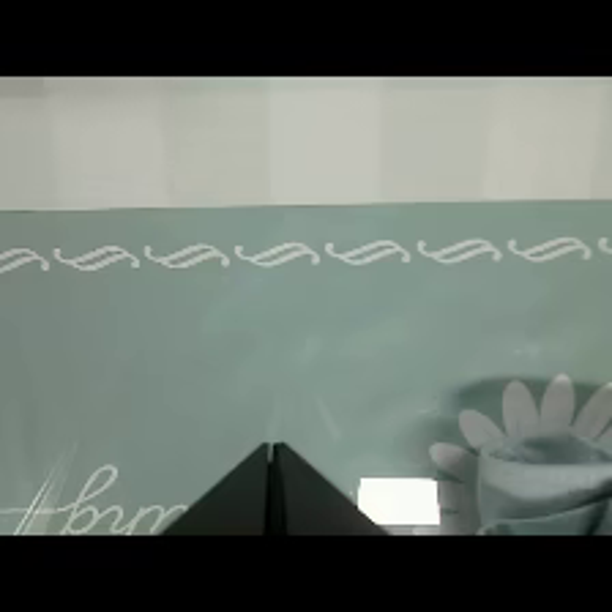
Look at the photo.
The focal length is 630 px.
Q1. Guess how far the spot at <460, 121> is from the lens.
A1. Around 10 inches

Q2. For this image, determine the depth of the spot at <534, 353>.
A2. Around 11 inches

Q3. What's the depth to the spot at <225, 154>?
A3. Around 10 inches

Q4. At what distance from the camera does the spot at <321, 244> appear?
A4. Around 10 inches

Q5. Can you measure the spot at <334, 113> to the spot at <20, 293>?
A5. Around 6 inches

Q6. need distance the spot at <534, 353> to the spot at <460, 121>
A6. Around 4 inches

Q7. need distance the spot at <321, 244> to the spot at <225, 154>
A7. Around 2 inches

